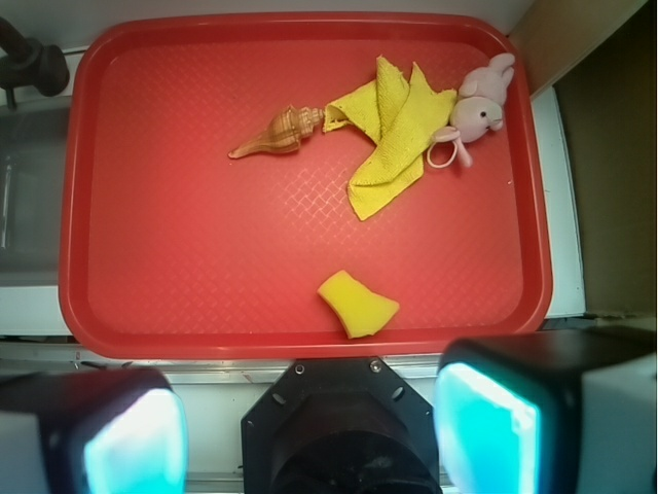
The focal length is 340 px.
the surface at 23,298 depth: 28.5 centimetres
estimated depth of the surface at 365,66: 31.0 centimetres
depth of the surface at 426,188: 30.1 centimetres
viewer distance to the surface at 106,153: 29.5 centimetres
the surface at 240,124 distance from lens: 30.1 centimetres
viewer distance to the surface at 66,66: 30.3 centimetres
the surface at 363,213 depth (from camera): 29.5 centimetres
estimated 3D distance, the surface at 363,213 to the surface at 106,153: 23.6 centimetres
